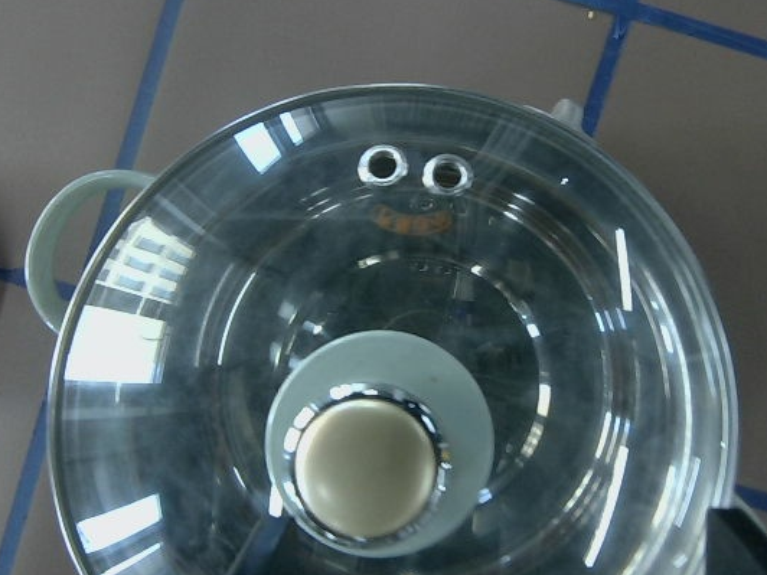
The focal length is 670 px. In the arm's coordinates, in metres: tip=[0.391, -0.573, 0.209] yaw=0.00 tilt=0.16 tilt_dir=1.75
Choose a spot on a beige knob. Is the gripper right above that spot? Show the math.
Beige knob: at (364, 456)
Spot straight below the gripper: (481, 411)
Error right in the image ≈ -0.032 m
Error up in the image ≈ 0.016 m (measured in the arm's xy plane; from this camera angle, the point appears below the landing spot)
Image right, in the arm's axes = (cos(yaw), sin(yaw)) = (cos(0.00), sin(0.00)) = (1.000, 0.000)
Image up, in the arm's axes = (-sin(yaw), cos(yaw)) = (0.000, 1.000)
Move = error right × image right + error up × image up = -0.032 × (1.000, 0.000) + 0.016 × (0.000, 1.000) = (-0.032, 0.016) m
Target = tip + move = (0.391, -0.573) + (-0.032, 0.016) = (0.359, -0.557) m
Distance to move = √((-0.032)² + 0.016²) = 0.036 m
Lined up (within 0.02 m)? 0.036 ≥ 0.02, so no
